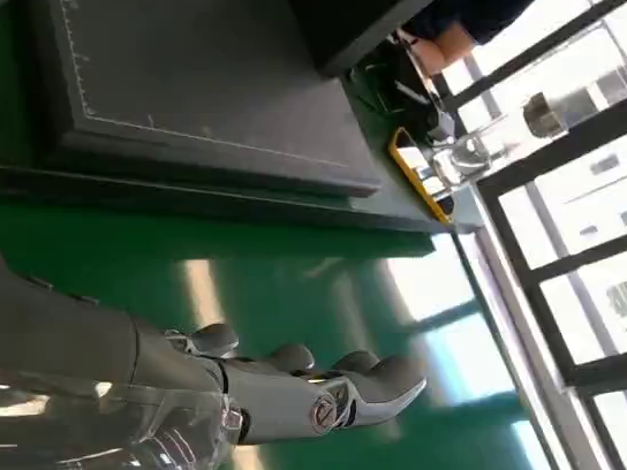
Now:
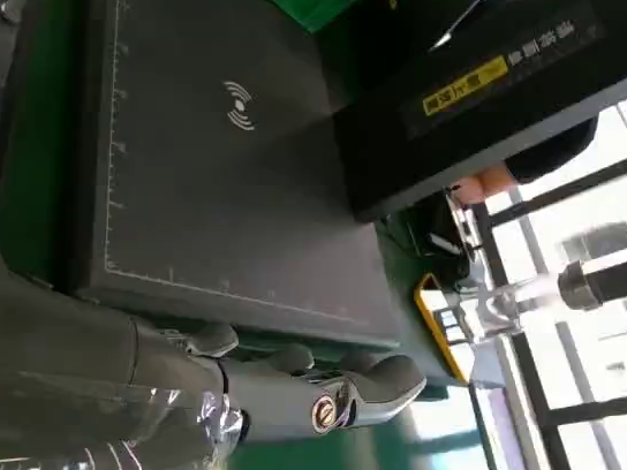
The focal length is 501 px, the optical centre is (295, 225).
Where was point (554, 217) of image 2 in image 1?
[516, 87]
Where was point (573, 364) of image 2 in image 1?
[546, 225]
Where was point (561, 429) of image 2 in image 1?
[543, 286]
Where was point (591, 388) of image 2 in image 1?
[565, 243]
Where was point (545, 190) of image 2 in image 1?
[504, 62]
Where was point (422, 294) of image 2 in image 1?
[397, 149]
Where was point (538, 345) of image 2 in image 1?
[513, 214]
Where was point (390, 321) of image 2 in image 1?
[369, 167]
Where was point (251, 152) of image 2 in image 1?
[205, 11]
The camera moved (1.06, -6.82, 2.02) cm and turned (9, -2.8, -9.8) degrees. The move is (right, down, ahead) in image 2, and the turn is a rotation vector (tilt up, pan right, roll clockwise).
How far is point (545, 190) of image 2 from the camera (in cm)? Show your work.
Same point in image 1: (504, 62)
Lens distortion: small
Without the rotation = (504, 62) rotated by (-9, 2.8, 9.8) degrees = (544, 181)
Shift in y = 181 - 190 = -9 px, too small to triangulate
Depth ≈ 404.0 cm
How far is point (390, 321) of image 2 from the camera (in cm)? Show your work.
Same point in image 1: (369, 167)
Lens distortion: small
Without the rotation = (369, 167) rotated by (-9, 2.8, 9.8) degrees = (396, 261)
Shift in y = 261 - 321 = -60 px
Pixels from centre = 261 - 225 = 36 px
Depth = (focal length × move down - pixels from centre × move ahead) / shift = (501 × (-6.82) - 36 × 2.02) / (-60) = (-3416.82 - 72.72) / (-60) = -3489.54 / (-60) = 58.2 cm
